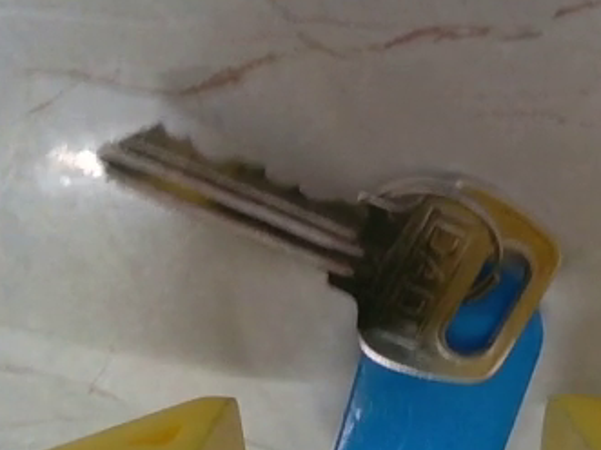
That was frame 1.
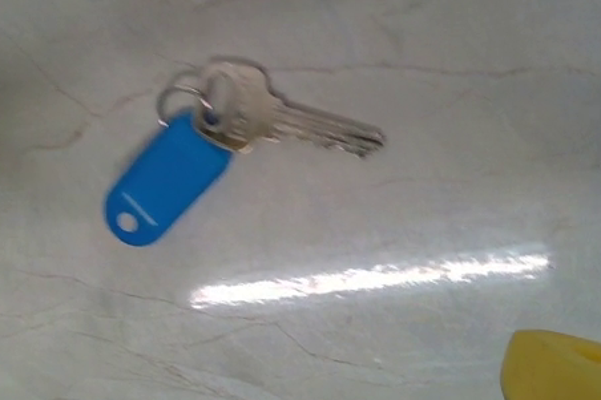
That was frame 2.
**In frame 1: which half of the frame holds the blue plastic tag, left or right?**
Right.

